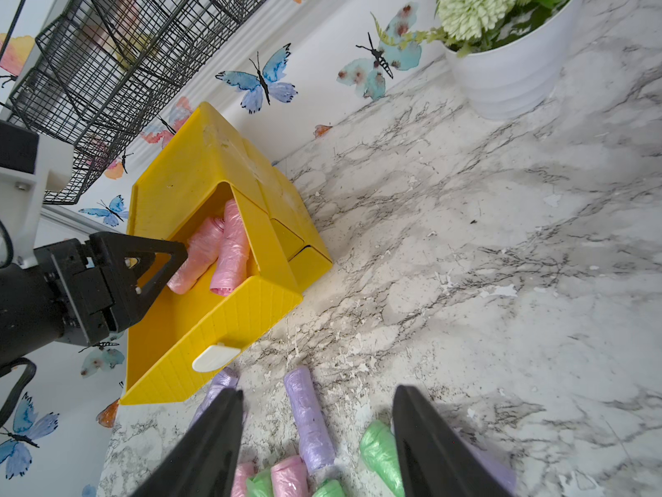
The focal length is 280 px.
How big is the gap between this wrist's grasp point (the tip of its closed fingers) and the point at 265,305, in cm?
15.3

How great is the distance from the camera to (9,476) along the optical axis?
0.49m

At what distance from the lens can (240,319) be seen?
0.779 feet

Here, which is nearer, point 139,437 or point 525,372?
point 525,372

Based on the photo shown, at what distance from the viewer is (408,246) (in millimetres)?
393

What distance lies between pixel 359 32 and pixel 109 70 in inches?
16.40

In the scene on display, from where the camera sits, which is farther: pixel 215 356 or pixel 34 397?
pixel 34 397

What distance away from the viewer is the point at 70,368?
0.62 m

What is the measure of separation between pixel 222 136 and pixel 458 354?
14.67 inches

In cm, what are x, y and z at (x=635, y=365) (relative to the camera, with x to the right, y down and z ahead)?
(24.8, 9.0, 24.9)

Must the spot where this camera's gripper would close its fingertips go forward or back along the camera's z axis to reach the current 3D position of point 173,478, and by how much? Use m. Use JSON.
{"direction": "back", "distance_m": 0.035}

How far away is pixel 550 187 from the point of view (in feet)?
1.09

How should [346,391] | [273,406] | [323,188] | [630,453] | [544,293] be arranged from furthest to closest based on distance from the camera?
1. [323,188]
2. [273,406]
3. [346,391]
4. [544,293]
5. [630,453]

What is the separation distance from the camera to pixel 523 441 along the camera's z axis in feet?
0.86

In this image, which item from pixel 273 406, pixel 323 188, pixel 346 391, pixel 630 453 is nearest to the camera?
pixel 630 453

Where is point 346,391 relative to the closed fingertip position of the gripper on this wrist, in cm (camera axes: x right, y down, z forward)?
(2.6, 12.1, 26.5)

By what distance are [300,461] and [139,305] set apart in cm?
26.9

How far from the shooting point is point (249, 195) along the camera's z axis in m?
0.30

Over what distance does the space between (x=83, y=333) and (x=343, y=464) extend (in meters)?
0.30

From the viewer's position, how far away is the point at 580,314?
27.8cm

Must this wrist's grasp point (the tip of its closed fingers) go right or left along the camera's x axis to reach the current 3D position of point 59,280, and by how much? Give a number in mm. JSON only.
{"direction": "left", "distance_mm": 165}

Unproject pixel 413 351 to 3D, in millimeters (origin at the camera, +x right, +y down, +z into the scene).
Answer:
(96, 114, 338)

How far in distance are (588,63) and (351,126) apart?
1.096 ft

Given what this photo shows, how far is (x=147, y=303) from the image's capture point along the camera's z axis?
0.21 meters

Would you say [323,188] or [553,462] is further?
[323,188]

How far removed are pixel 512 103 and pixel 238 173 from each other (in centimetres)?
34.6

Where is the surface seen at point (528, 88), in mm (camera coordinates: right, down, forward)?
(229, -174, 343)
